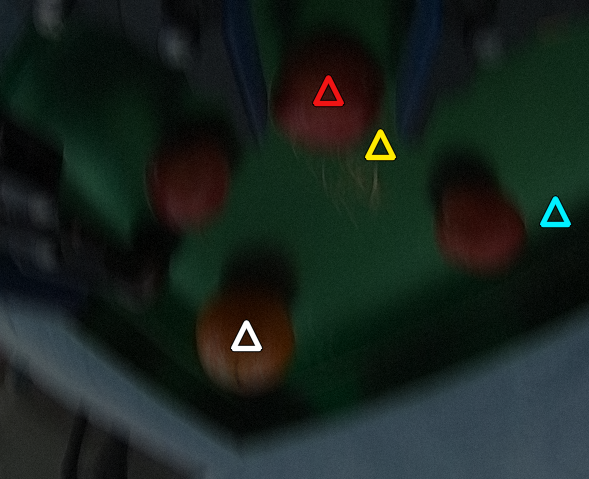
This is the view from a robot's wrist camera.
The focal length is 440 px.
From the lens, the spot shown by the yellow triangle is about 0.16 m away.
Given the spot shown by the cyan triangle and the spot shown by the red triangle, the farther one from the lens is the spot shown by the cyan triangle.
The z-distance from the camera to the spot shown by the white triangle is 0.18 m.
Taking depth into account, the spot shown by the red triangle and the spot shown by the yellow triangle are 0.05 m apart.
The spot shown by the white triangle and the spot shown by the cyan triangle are 0.14 m apart.
